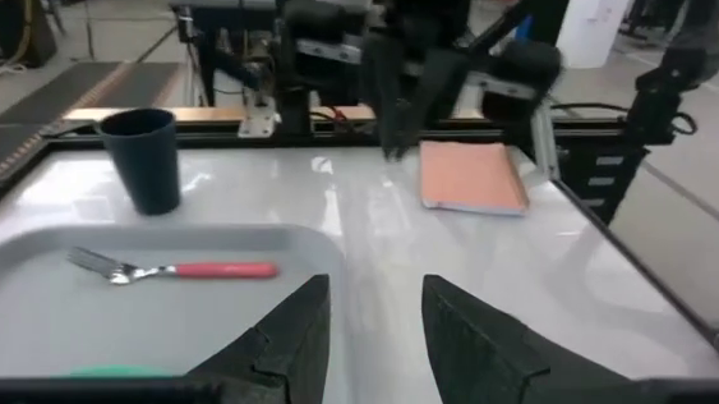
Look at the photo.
Q1. Pulling the tray at (31, 317) to centre it in the picture: is the trailing edge its left or right side?
A1. Left

Q2. If you cut the picture in two and binned the half with the pink handle, which half, left or right, did you bin?
A2. Left

